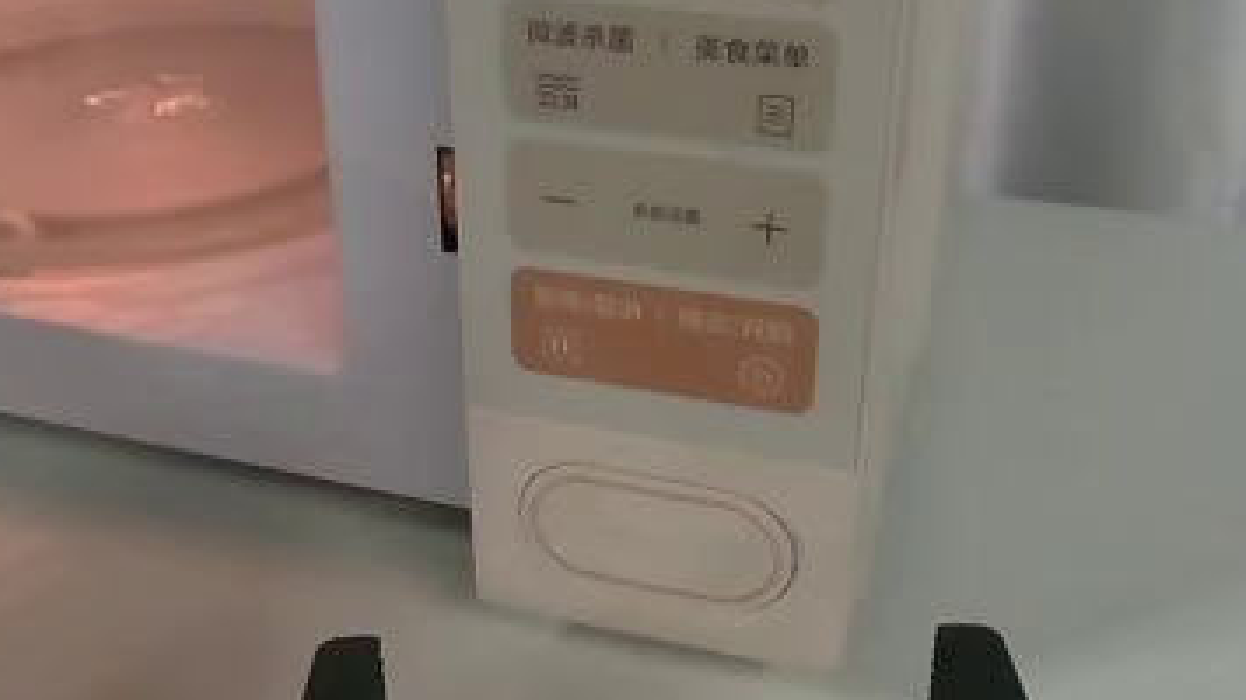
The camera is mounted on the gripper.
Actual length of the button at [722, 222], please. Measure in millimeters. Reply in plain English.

Lengthwise, the button at [722, 222] comes in at around 57 mm.

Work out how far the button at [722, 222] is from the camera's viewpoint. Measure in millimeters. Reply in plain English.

From the lens, the button at [722, 222] is about 242 mm away.

